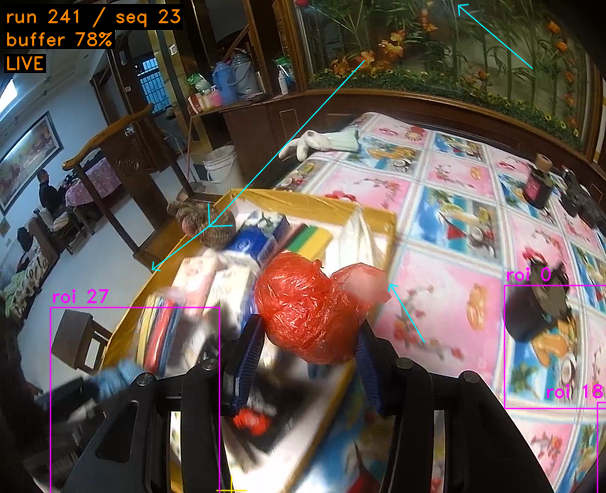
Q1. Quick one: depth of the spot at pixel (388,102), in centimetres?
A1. 97.0

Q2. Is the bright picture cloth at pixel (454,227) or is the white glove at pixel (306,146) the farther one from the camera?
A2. white glove

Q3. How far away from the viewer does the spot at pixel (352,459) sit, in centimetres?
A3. 12.7

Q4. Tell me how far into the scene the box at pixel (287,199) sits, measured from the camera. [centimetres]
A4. 28.3

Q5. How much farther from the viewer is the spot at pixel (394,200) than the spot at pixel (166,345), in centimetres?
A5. 12.6

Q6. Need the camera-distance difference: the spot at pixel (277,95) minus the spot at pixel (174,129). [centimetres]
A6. -156.5

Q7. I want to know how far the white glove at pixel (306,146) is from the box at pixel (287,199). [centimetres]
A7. 19.7

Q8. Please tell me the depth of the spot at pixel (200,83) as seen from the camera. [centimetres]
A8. 131.1

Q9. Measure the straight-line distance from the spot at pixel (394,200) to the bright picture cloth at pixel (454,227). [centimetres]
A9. 9.4

